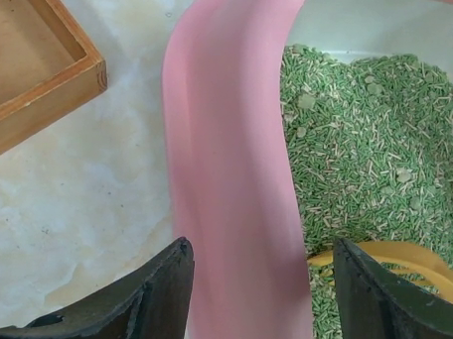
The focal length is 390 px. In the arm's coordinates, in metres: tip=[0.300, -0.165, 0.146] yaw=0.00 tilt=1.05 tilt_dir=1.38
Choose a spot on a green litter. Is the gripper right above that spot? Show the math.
Green litter: pixel (378, 173)
Spot straight below the gripper: (263, 248)
Error right in the picture ≈ 0.115 m
Error up in the picture ≈ 0.056 m
Picture right, in the arm's axes = (cos(yaw), sin(yaw)) = (cos(0.00), sin(0.00)) = (1.000, 0.000)
Picture up, in the arm's axes = (-sin(yaw), cos(yaw)) = (0.000, 1.000)
Move = error right * picture right + error up * picture up = 0.115 * (1.000, 0.000) + 0.056 * (0.000, 1.000) = (0.115, 0.056) m
New position = tip + move = (0.300, -0.165) + (0.115, 0.056) = (0.415, -0.109) m
Distance to move = sqrt(0.115^2 + 0.056^2) = 0.128 m
Lined up (within 0.02 m)? 0.128 >= 0.02, so no
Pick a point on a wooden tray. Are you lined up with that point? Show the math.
Wooden tray: pixel (19, 64)
Spot straight below the gripper: (263, 248)
Error right in the picture ≈ -0.123 m
Error up in the picture ≈ 0.115 m
Picture right, in the arm's axes = (cos(yaw), sin(yaw)) = (cos(0.00), sin(0.00)) = (1.000, 0.000)
Picture up, in the arm's axes = (-sin(yaw), cos(yaw)) = (0.000, 1.000)
Move = error right * picture right + error up * picture up = -0.123 * (1.000, 0.000) + 0.115 * (0.000, 1.000) = (-0.123, 0.115) m
New position = tip + move = (0.300, -0.165) + (-0.123, 0.115) = (0.177, -0.050) m
Distance to move = sqrt((-0.123)^2 + 0.115^2) = 0.168 m
Lined up (within 0.02 m)? 0.168 >= 0.02, so no
